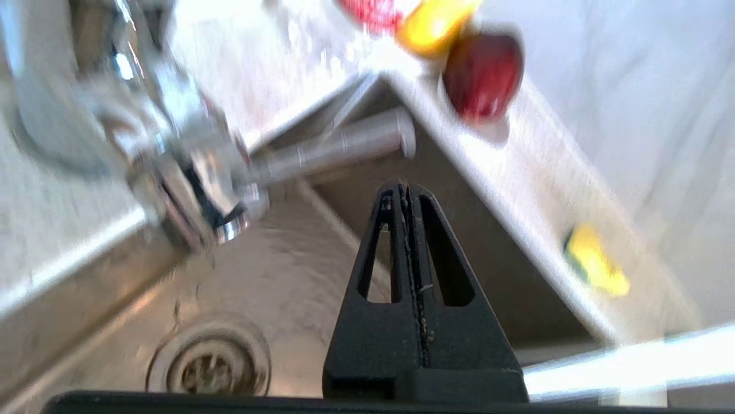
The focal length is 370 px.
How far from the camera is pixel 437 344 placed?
0.071 metres

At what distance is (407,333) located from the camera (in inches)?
2.89

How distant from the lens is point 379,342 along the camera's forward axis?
7.2cm

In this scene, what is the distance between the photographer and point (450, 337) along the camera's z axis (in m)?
0.073

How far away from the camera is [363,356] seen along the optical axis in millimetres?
69

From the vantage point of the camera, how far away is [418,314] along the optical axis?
81mm
